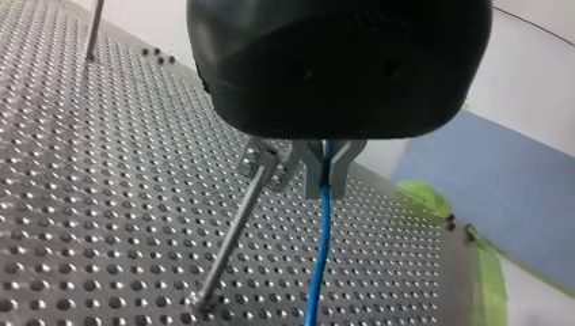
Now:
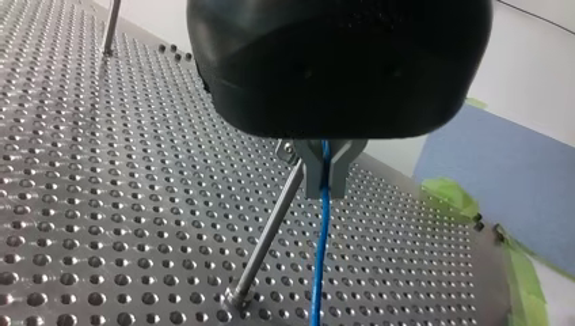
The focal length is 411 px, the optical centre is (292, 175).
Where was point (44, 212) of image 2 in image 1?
[17, 221]
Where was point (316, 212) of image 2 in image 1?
[288, 216]
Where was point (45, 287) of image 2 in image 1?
[14, 293]
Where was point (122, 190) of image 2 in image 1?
[96, 198]
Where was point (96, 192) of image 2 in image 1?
[71, 200]
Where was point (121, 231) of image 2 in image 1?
[92, 238]
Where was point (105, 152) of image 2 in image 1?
[81, 160]
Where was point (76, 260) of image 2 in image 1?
[47, 267]
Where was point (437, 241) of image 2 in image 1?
[406, 241]
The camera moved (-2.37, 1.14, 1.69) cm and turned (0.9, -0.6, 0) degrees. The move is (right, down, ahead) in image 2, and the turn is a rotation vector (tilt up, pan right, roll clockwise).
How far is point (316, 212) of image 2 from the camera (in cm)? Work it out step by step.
Same point in image 1: (288, 216)
Lens distortion: small
With the camera's turn undone = (288, 216) rotated by (-0.9, 0.6, 0) degrees = (292, 223)
Disparity in x = 292 - 316 = -24 px
Pixels from centre = 292 - 292 = 0 px
Depth = (focal length · move right - pixels from centre · move ahead) / disparity = (411 · (-2.37) - 0 · 1.69) / (-24) = (-974.07 - 0) / (-24) = -974.07 / (-24) = 40.6 cm
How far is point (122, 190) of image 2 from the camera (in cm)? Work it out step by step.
Same point in image 1: (96, 198)
Lens distortion: small
With the camera's turn undone = (96, 198) rotated by (-0.9, 0.6, 0) degrees = (101, 204)
Disparity in x = 101 - 122 = -21 px
Pixels from centre = 101 - 292 = -191 px
Depth = (focal length · move right - pixels from centre · move ahead) / disparity = (411 · (-2.37) - (-191) · 1.69) / (-21) = (-974.07 - (-322.79)) / (-21) = -651.28 / (-21) = 31.0 cm
